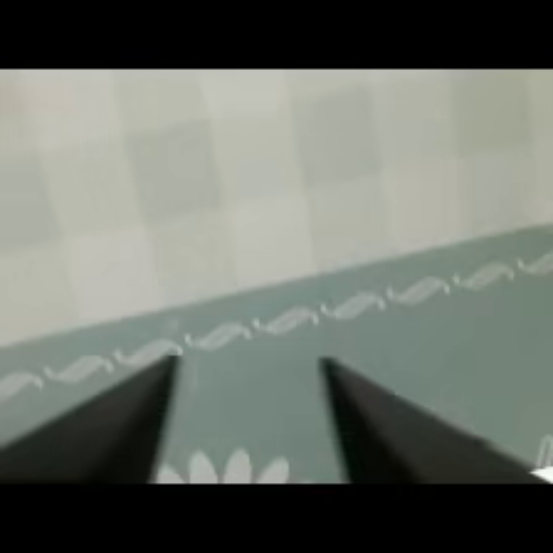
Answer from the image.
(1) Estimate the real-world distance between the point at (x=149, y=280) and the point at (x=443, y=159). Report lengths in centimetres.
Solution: 15.1
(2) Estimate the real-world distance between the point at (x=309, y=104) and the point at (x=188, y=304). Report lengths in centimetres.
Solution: 10.9
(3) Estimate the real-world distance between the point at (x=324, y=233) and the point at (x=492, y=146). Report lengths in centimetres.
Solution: 9.0
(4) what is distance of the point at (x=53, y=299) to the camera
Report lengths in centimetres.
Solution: 27.8
